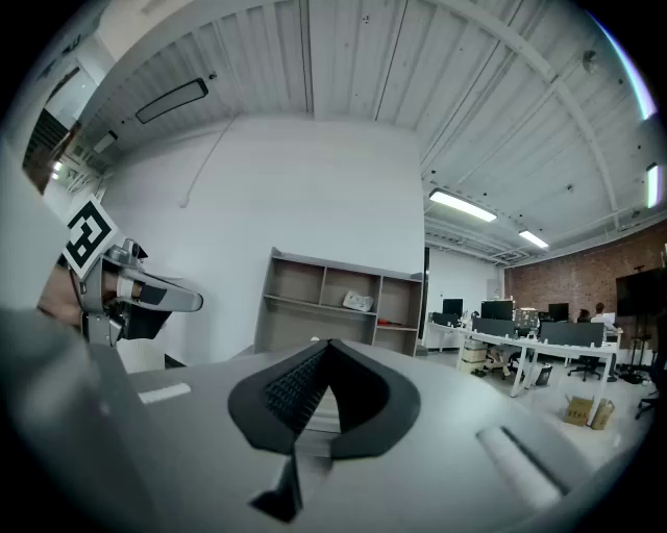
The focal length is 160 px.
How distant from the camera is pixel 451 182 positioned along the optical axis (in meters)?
1.83

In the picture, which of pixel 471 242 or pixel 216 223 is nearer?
pixel 216 223

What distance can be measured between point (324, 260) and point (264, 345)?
0.62 meters

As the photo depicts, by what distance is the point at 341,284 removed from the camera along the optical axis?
3.085 feet

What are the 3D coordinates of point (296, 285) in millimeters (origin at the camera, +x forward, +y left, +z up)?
(925, 223, -127)

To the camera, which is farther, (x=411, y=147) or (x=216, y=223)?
(x=411, y=147)

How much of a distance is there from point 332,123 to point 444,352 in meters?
5.31

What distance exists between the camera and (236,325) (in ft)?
2.84

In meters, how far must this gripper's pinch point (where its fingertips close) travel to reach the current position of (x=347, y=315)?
0.85

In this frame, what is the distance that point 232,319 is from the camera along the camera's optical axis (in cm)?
87.0

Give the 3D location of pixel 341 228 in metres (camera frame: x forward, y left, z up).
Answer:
(1.005, -0.050, 0.235)

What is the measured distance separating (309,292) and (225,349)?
680 millimetres

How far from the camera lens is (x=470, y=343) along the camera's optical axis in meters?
2.15

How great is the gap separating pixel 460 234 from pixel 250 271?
151.76 inches

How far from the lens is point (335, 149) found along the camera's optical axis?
113.4 centimetres

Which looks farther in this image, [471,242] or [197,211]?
[471,242]

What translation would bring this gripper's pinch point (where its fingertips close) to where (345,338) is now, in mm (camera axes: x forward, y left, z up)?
(780, -78, -391)

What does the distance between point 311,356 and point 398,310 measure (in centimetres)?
97.3

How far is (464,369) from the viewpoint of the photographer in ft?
6.66

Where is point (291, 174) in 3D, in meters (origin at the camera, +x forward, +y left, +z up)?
(1.066, 0.317, 0.678)

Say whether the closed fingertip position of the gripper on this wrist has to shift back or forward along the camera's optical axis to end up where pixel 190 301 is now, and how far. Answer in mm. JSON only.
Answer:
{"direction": "forward", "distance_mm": 45}

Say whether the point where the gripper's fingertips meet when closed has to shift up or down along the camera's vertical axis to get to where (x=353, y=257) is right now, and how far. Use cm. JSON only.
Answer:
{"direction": "up", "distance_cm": 9.6}

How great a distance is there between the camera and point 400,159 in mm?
1159

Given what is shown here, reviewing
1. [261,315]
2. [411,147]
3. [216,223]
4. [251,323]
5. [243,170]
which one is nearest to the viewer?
[261,315]

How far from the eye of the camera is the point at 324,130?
1.18 m

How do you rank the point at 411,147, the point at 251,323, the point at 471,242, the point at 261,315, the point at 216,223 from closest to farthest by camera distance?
the point at 261,315
the point at 251,323
the point at 216,223
the point at 411,147
the point at 471,242

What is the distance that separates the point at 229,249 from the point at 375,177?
3.865 ft
